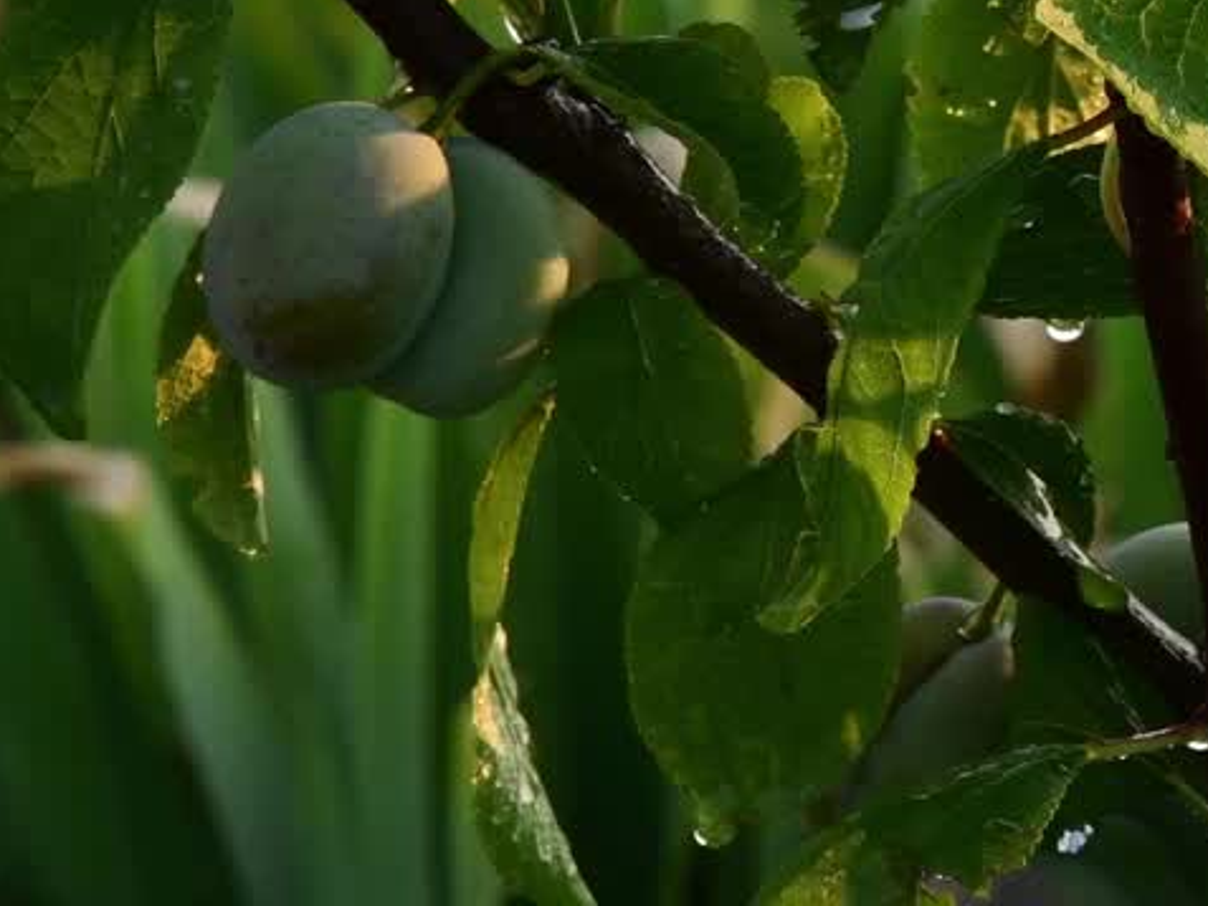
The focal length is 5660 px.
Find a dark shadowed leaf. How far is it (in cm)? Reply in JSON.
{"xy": [79, 153], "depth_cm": 67.2}
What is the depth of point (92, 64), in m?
0.67
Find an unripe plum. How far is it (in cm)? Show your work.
Location: (327, 246)
Opposite edges: (264, 375), (391, 112)
Span in the image = √((391 − 264)² + (375 − 112)²) = 292 px
Actual span ≈ 3.5 cm
Distance from the camera = focal length × actual span / span in the image = 5660 × 3.5 / 292 = 67.8 cm
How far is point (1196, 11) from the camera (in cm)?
58.6
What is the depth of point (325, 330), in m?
0.69
